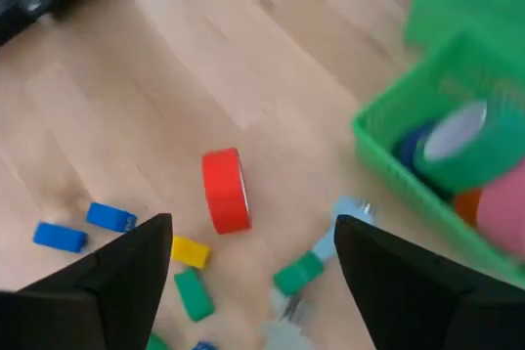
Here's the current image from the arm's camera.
Turn this picture upside down. Is the green tape roll near (x=479, y=141) then on the left or right of the red tape roll near (x=223, y=179)?

left

If you flipped this picture across its horizontal axis, on which side of the green tape roll near (x=479, y=141) would the red tape roll near (x=223, y=179) be: right or left?

left

